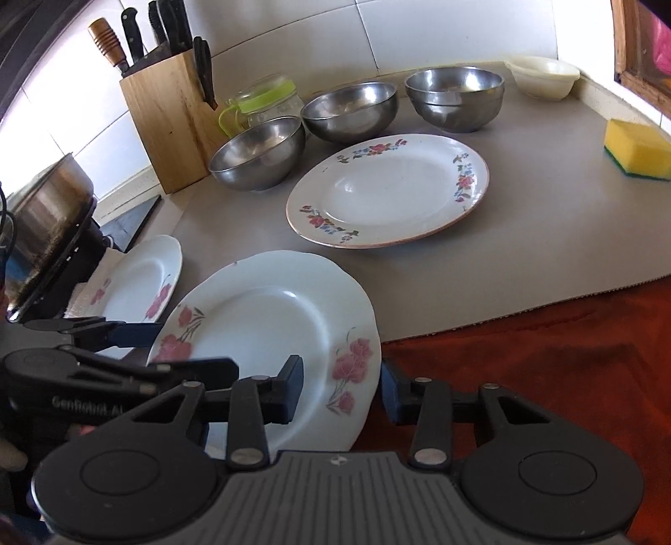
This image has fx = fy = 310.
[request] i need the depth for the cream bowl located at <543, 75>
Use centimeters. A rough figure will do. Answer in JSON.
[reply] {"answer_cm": 26}
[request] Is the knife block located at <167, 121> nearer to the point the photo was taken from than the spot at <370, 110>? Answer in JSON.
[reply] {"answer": false}
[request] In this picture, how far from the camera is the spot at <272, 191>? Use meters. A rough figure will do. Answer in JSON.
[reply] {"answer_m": 0.33}
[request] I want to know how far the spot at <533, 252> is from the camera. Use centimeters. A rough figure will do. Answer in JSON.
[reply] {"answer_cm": 18}
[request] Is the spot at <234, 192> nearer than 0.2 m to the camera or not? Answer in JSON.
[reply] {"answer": false}
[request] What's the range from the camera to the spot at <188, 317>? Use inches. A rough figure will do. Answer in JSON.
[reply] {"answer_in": 9}
